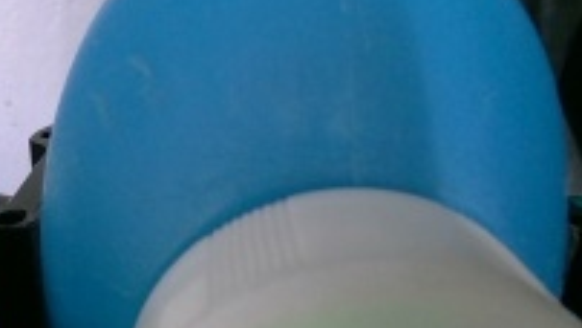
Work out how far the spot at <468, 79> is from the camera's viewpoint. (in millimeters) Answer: 88 mm
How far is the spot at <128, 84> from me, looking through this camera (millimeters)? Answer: 85 mm
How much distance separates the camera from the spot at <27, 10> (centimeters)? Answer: 27.8 cm
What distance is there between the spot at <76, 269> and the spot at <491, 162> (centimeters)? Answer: 5.9 cm
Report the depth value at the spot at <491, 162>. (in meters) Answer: 0.087 m
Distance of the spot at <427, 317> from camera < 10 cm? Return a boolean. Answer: true
